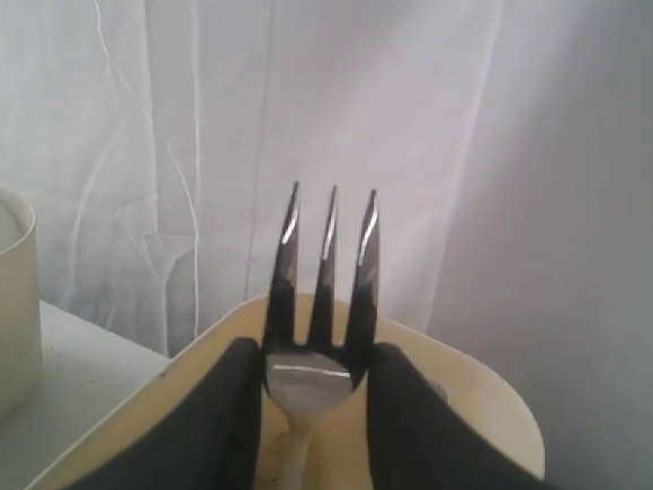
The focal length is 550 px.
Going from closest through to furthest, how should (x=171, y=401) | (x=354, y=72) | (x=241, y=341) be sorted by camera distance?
(x=241, y=341), (x=171, y=401), (x=354, y=72)

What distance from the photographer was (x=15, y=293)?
371 mm

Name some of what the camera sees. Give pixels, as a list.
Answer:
- fork [322, 308]

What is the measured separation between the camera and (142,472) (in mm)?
72

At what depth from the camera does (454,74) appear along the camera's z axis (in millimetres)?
355

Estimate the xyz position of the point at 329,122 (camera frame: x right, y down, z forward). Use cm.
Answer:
(0.2, -8.9, 40.1)

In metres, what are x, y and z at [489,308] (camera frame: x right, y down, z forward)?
(0.123, 0.047, 0.424)

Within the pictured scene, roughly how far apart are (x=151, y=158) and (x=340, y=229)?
0.589 feet

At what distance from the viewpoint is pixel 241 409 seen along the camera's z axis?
9.4 centimetres

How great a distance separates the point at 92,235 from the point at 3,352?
0.195 m

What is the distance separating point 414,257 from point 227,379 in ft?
1.118

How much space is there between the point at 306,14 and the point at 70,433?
34.9 cm

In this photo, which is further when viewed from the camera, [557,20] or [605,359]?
[605,359]

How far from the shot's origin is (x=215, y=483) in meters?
0.077

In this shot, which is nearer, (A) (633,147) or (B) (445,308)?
(A) (633,147)

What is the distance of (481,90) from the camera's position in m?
0.354

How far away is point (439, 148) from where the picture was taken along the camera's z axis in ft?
1.245

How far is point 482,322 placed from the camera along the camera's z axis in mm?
432
